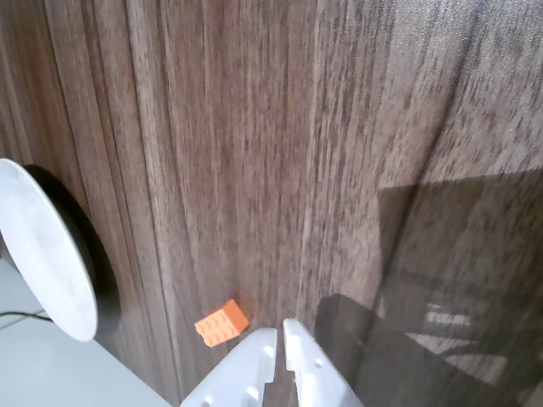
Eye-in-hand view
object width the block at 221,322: 1.9 centimeters.
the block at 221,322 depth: 17.4 centimeters.
